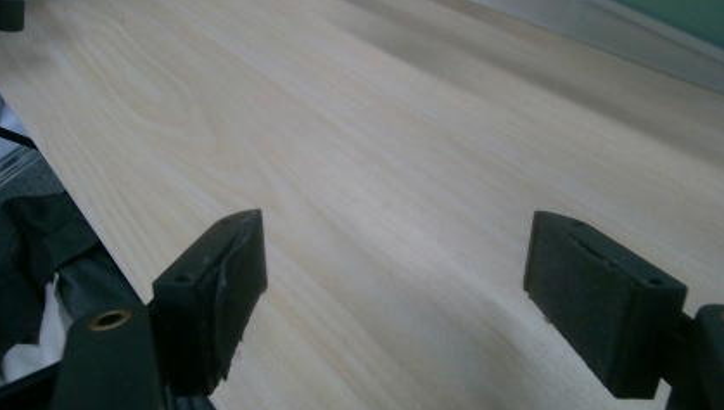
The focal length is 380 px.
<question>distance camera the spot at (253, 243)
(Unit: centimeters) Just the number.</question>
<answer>8.8</answer>
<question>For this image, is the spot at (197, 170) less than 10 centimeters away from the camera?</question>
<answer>No</answer>
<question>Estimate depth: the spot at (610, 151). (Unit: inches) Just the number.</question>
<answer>5.8</answer>
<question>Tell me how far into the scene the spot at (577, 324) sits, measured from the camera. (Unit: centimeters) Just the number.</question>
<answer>8.0</answer>
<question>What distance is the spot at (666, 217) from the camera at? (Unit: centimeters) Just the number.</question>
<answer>13.3</answer>
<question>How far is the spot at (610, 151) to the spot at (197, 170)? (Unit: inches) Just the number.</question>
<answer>6.9</answer>
